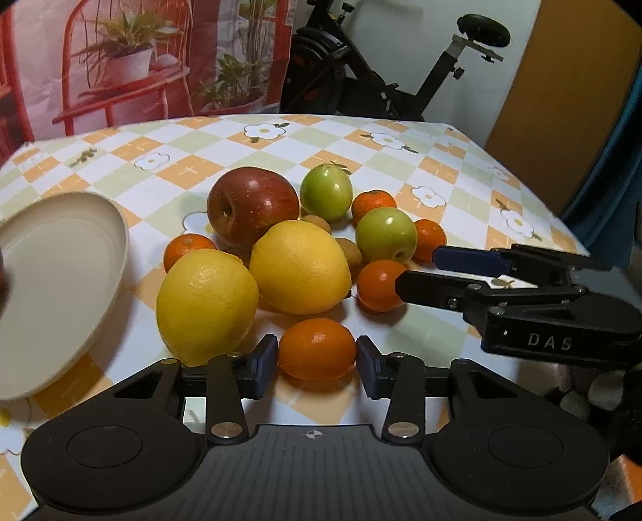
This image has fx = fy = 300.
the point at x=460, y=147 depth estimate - 46.7cm
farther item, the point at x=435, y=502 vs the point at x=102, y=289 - the point at x=102, y=289
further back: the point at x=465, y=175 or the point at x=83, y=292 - the point at x=465, y=175
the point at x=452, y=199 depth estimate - 33.0cm
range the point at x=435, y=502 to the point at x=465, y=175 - 44.0cm
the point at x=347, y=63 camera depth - 105.9cm
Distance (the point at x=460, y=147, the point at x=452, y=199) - 21.9cm
